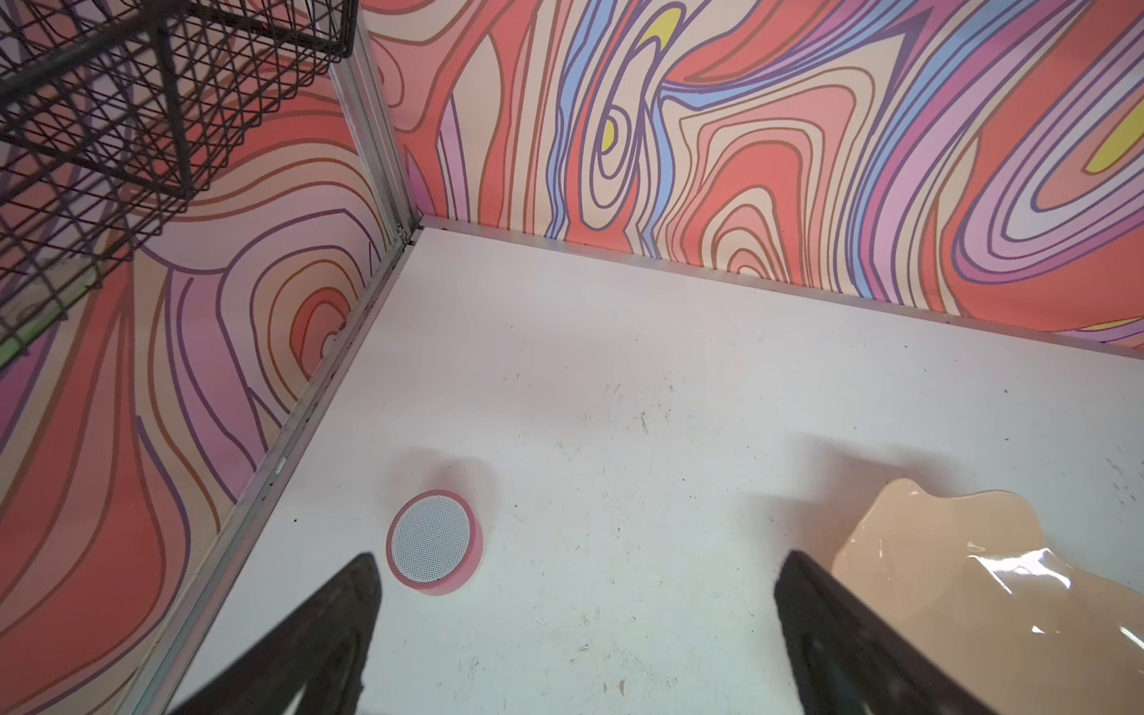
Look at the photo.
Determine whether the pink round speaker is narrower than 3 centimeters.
no
